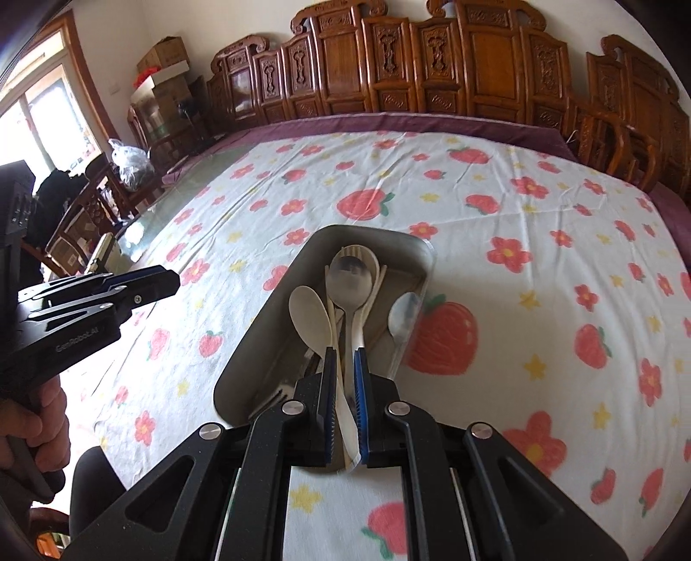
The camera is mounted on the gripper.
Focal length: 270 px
[request] How far away from the viewer does the cream spoon near (308,313) sit (m)? No need to be exact.
[reply] Looks like 0.23 meters.
[request] Straight-line distance, the small metal spoon near (404,313) to the metal tray near (268,311) (m)? No need to be exact.
[reply] Around 0.12 meters, point to point.
[request] Depth to the small metal spoon near (404,313), please. Use m. No need to be exact.
[reply] Around 0.22 meters.
[request] how far away is the cream spoon near (308,313) from the white ladle near (369,256)
Use m. No need to be exact.
[reply] approx 0.08 meters
[request] How far off is the white ladle near (369,256) from whoever took this picture (m)? No need to be exact.
[reply] That's 0.25 meters.
[request] What distance is there between pixel (246,345) and pixel (138,189) (m)? No need to be exact.
[reply] About 1.77 meters.
[request] the depth at the metal tray near (268,311) (m)? No need to be exact.
[reply] Depth: 0.22 meters.
[request] Tell me the distance from the viewpoint to pixel (247,377). Use m. No need to be exact.
[reply] Close to 0.21 meters.
